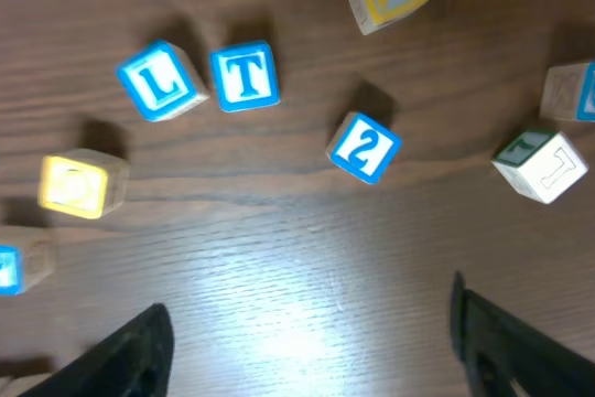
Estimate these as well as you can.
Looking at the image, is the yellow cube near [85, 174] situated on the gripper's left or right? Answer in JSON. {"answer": "left"}
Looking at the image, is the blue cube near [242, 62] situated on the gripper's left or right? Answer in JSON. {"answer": "left"}
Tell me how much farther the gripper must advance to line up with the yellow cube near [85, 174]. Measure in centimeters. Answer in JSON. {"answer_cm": 10.3}
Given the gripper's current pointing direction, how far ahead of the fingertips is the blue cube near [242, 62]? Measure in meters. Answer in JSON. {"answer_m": 0.118}
